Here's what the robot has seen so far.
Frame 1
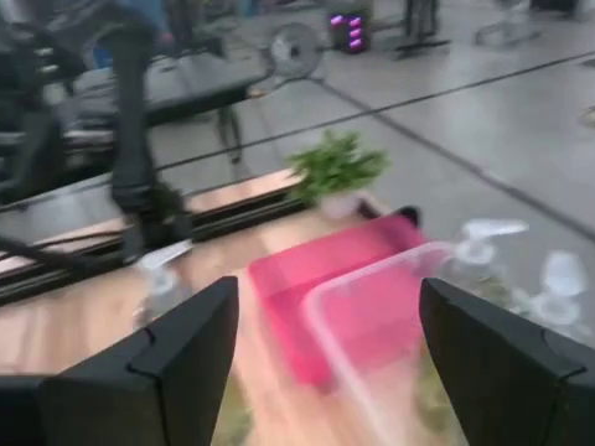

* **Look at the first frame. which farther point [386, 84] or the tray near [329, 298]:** point [386, 84]
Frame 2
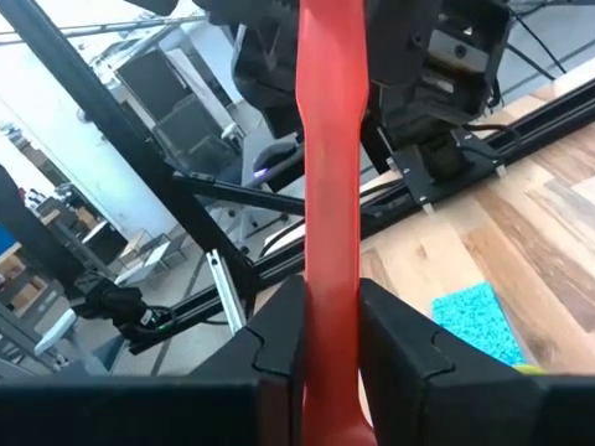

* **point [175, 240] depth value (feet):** 10.4
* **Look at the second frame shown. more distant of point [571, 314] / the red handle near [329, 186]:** point [571, 314]
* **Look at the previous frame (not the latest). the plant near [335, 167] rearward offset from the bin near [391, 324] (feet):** 0.7
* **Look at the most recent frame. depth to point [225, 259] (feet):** 2.1
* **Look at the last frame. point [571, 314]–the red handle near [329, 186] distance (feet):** 1.1
